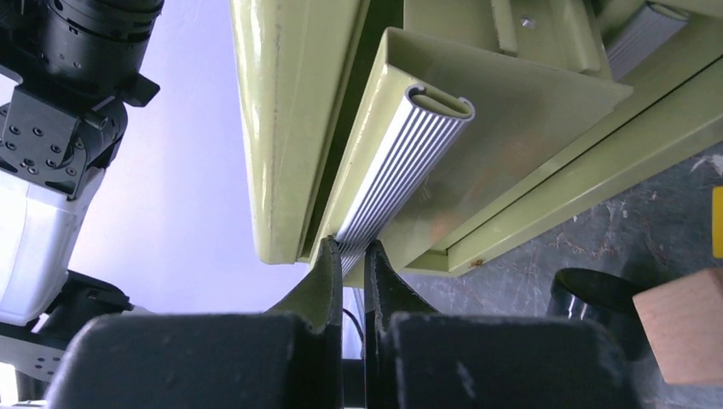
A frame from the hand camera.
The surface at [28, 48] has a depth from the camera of 9 in.
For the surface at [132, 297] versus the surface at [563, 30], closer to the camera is the surface at [563, 30].
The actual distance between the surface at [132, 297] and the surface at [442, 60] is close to 33 in.
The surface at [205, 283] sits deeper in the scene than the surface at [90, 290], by 13 in.
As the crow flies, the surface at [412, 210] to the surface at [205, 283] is 28 in.
